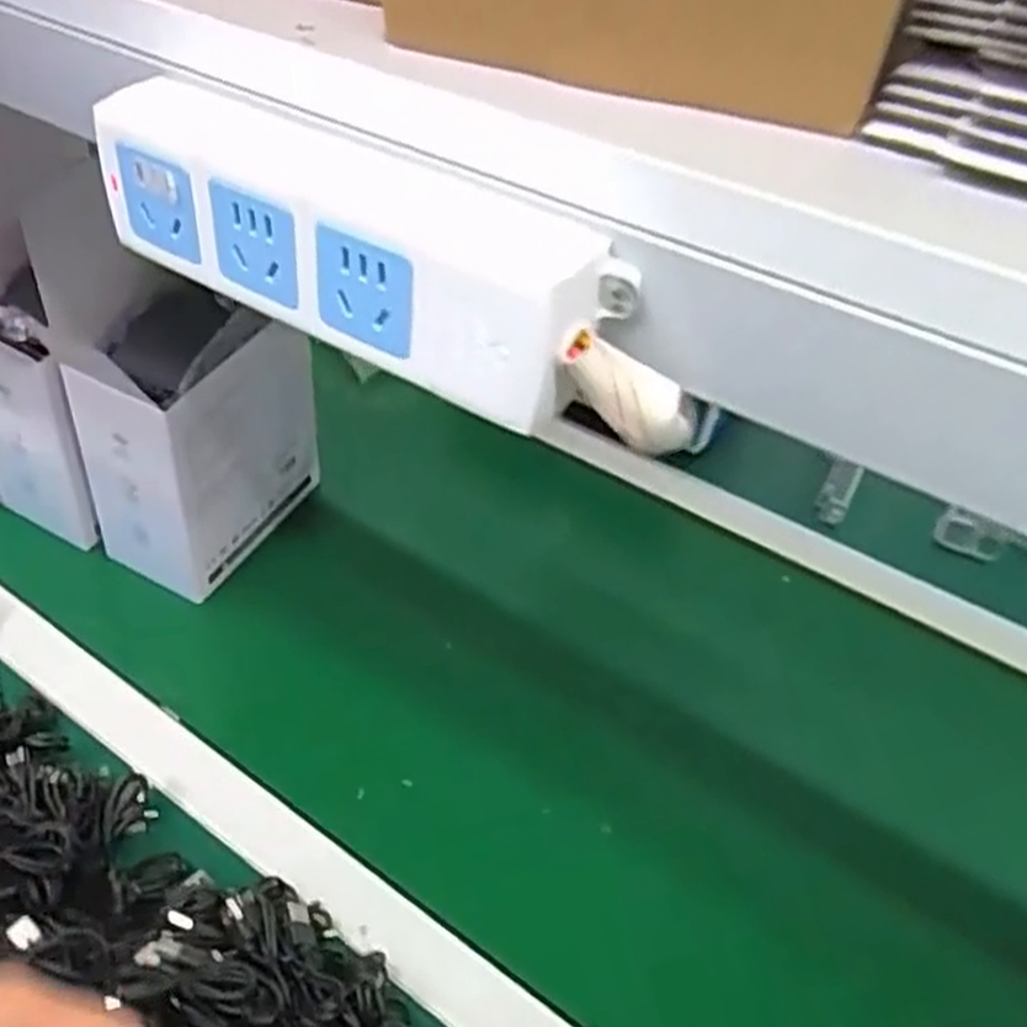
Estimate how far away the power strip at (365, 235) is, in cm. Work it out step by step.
Opposite edges: (94, 113), (569, 337)
Physical span ≈ 15.7 cm
Span in the image = √((569 − 94)² + (337 − 113)²) = 525 px
Focal length ≈ 990 px
Distance = focal length × physical span ÷ span in the image = 990 × 15.7 ÷ 525 = 29.6 cm
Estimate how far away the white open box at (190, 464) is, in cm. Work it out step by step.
Opposite edges: (192, 286), (192, 602)
Physical span ≈ 23.8 cm
Span in the image = 602 − 286 = 316 px
Distance = focal length × physical span ÷ span in the image = 990 × 23.8 ÷ 316 = 74.6 cm
